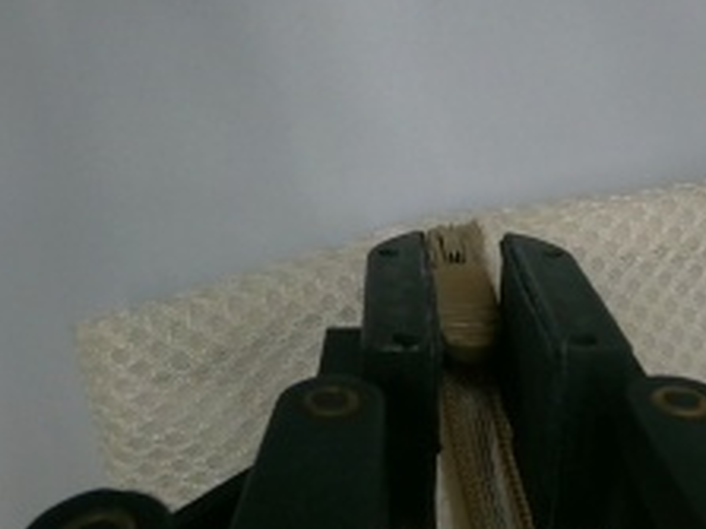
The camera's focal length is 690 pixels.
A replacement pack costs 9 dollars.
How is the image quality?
Dim and a bit blurry

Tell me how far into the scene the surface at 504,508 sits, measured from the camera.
8.6 centimetres

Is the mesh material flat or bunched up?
The mesh material is lying mostly flat.

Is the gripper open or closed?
Slightly open

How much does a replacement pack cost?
A replacement pack costs 9 dollars.

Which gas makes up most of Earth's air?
Nitrogen

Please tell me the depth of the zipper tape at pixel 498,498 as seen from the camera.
8.6 centimetres

